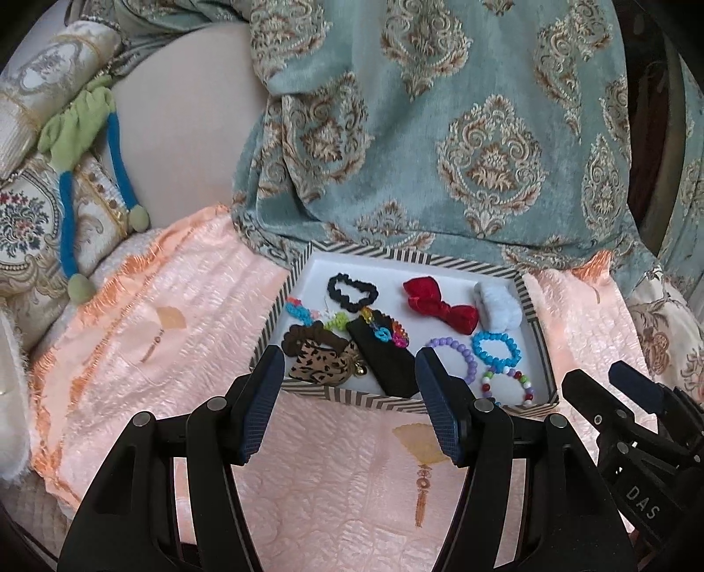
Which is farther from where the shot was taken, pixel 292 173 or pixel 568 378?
pixel 292 173

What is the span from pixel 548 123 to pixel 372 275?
1.378 ft

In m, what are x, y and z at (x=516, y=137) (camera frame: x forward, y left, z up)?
(0.361, -0.301, 0.270)

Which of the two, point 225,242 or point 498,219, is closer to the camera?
point 498,219

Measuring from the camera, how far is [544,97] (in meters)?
0.286

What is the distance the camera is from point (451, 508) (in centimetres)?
16.6

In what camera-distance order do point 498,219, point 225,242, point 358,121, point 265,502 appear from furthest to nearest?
1. point 225,242
2. point 498,219
3. point 358,121
4. point 265,502

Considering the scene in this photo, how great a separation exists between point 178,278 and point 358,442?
367 millimetres

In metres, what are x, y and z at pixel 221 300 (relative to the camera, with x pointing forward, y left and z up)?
(0.362, 0.184, -0.017)

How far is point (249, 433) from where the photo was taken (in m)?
0.069

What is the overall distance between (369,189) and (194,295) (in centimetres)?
33.9

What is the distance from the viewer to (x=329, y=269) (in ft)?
1.333

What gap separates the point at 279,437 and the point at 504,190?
0.497m

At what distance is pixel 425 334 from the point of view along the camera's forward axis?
319 millimetres

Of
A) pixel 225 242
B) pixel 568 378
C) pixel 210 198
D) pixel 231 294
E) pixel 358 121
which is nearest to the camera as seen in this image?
pixel 568 378

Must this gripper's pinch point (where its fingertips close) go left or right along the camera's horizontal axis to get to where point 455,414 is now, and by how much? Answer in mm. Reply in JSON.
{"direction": "right", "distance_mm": 33}

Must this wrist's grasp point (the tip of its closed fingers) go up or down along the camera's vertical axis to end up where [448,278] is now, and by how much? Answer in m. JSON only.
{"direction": "up", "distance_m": 0.049}

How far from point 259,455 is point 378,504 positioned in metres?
0.115

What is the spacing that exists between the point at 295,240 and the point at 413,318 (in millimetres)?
242

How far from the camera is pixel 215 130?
0.451 metres

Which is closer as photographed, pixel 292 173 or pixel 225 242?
pixel 292 173

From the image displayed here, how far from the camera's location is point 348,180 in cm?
44.3

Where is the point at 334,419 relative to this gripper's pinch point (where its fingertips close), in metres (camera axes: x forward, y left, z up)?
(0.111, 0.014, -0.092)

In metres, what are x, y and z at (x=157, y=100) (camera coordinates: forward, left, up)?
(0.405, 0.456, 0.449)

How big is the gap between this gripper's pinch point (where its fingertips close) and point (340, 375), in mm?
130

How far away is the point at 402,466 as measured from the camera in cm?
20.4

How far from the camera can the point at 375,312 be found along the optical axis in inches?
11.98
